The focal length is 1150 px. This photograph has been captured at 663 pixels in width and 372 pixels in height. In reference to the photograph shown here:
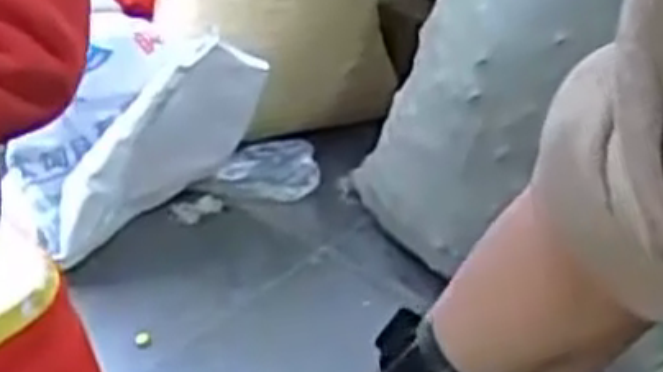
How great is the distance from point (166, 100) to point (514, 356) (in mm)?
1062

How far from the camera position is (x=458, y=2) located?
4.306 feet

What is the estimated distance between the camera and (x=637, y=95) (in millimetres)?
318

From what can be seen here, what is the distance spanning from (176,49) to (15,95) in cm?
113.0

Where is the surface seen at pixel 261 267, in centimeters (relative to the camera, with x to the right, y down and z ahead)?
(-9.6, 11.2, 159.4)

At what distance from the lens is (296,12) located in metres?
1.67

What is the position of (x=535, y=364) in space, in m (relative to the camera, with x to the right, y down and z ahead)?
(0.078, 0.068, 0.453)

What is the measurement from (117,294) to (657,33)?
1.24 m

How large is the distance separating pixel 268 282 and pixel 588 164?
1185 millimetres

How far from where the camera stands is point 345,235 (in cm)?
168.0

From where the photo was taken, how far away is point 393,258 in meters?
1.59

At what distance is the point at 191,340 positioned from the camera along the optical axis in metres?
1.47

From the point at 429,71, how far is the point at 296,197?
442 millimetres

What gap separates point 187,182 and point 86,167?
0.16 metres

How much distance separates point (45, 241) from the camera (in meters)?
1.57

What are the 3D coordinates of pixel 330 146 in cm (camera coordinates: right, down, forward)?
(-0.1, -6.2, 180.8)

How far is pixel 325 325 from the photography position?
5.017 feet

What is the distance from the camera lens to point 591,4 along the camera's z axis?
1215 millimetres
